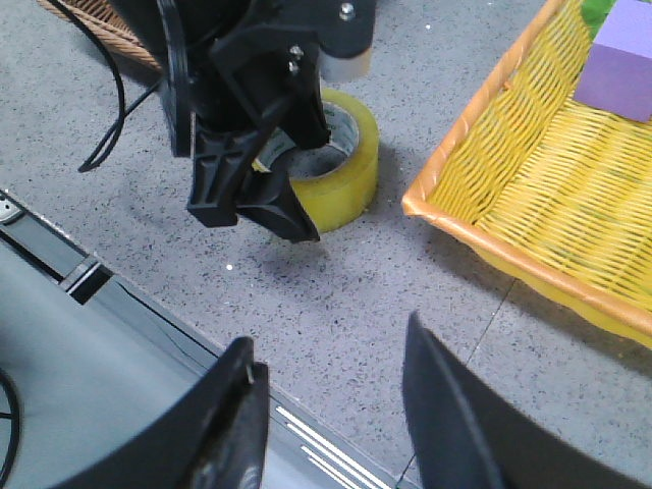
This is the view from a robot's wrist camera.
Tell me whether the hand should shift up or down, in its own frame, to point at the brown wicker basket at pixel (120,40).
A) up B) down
A)
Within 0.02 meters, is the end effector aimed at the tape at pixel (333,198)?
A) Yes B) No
B)
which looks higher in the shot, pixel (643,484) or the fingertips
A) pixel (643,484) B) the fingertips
B)
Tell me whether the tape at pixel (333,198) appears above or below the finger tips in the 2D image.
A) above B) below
A)
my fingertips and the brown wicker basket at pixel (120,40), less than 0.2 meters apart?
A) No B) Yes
A)
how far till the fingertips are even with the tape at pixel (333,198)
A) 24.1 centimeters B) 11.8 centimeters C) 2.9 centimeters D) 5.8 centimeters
A)
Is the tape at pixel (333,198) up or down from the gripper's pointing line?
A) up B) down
B)
